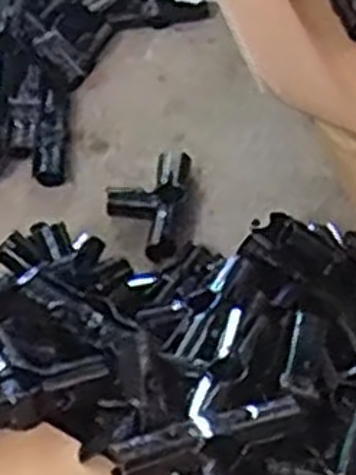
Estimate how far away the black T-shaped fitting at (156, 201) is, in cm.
99.4
